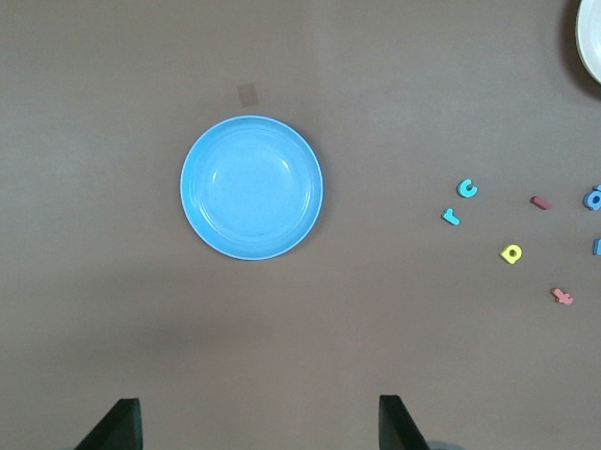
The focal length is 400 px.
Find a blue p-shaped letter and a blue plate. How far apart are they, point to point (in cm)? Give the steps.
Blue p-shaped letter: pixel (466, 191), depth ≈ 57.8 cm
Blue plate: pixel (251, 176), depth ≈ 57.3 cm
Offset in the image plane ≈ 31.0 cm
Depth offset = 57.8 - 57.3 = 0.5 cm
Total distance = √(offset in the image plane² + depth offset²) = √(31.0² + 0.5²) = 31.0 cm
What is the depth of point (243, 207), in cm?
58.1
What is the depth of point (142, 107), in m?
0.559
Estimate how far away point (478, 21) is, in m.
0.536
